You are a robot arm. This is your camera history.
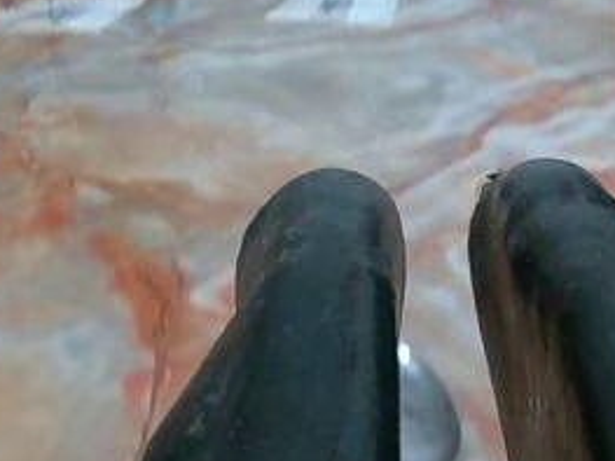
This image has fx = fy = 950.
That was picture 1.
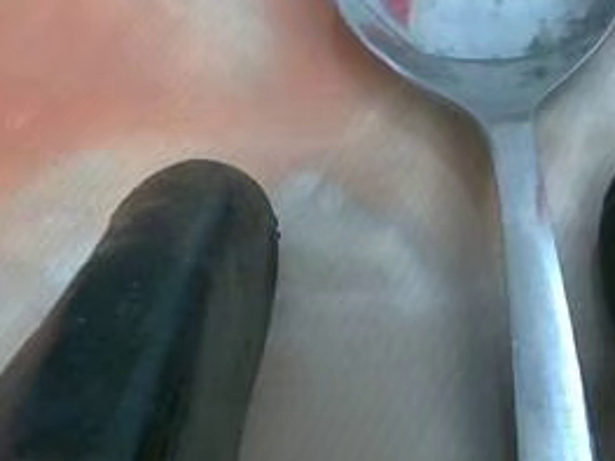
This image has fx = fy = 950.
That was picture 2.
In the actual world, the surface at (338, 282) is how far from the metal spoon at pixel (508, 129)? ~2.8 cm
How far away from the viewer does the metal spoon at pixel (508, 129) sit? ~11.0 cm
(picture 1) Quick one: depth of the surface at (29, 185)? ~48.4 cm
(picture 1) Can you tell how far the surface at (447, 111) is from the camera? ~52.0 cm
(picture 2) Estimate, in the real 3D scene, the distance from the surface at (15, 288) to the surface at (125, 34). ~4.0 cm
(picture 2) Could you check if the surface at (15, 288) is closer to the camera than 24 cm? yes
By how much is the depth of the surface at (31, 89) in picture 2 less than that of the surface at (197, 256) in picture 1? 26.8 cm
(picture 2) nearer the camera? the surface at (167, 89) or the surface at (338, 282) the surface at (338, 282)
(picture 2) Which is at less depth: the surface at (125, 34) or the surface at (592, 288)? the surface at (592, 288)
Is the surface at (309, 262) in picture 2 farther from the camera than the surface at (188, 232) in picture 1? no
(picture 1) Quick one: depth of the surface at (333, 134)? ~50.5 cm
